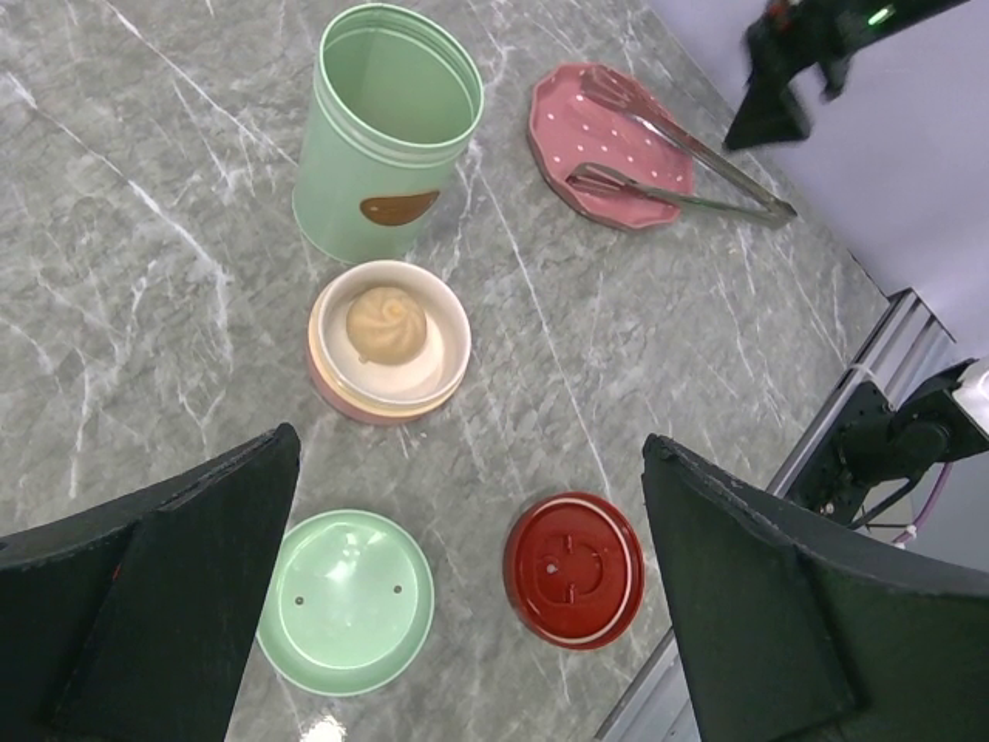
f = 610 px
Robot, is the red lid at x=575, y=586 under 76 cm from your finger tips?
A) Yes
B) No
A)
if the hand moves 3.8 cm straight ahead, does it still fall short of the green lid at x=348, y=603
A) No
B) Yes
B)
need to line the fingers up with the green lid at x=348, y=603, which way, left or right?
A) left
B) right
A)
